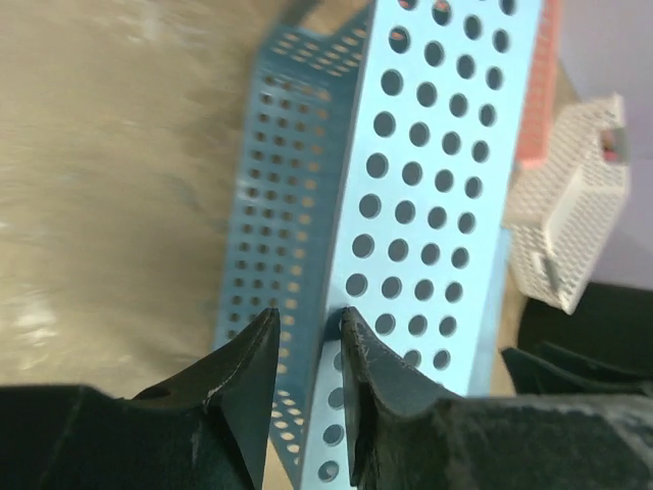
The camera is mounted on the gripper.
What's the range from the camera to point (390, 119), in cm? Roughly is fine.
approx. 15 cm

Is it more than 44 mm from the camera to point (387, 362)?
yes

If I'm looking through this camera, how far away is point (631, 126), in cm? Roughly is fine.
approx. 78 cm

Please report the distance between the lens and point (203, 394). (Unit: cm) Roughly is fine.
approx. 7 cm

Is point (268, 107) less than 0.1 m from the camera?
no

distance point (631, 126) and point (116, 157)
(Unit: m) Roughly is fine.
approx. 0.92 m

